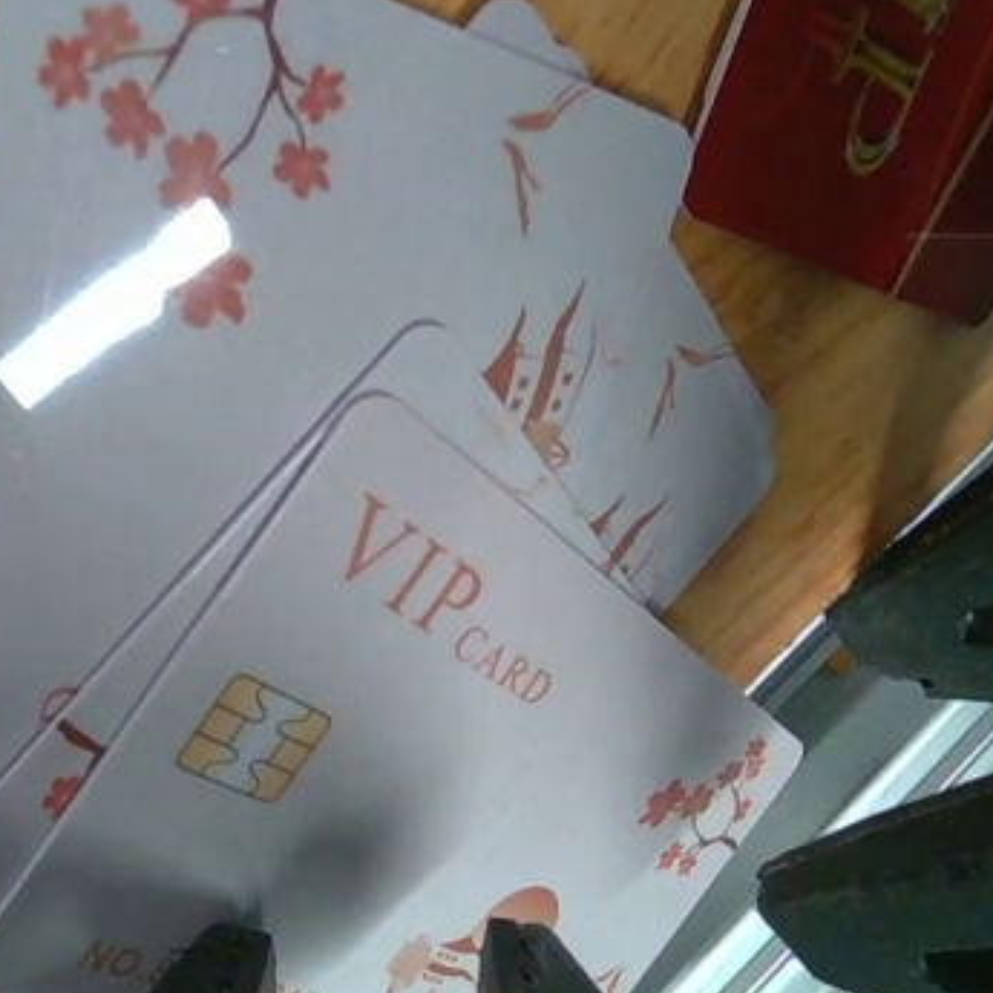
Which object has less sideways clearance from the picture's right border, the white VIP card located at (x=418, y=721) or the red card located at (x=925, y=47)?
(A) the red card
(B) the white VIP card
Answer:
A
If the gripper ignored the item closer to the image's bottom edge, which of the red card located at (x=925, y=47) or the white VIP card located at (x=418, y=721) would it pick?
(A) the red card
(B) the white VIP card
Answer:
A
If this photo were flipped top-to-bottom, which side of the red card located at (x=925, y=47) would the white VIP card located at (x=418, y=721) be on: left or right?
(A) right
(B) left
Answer:
B
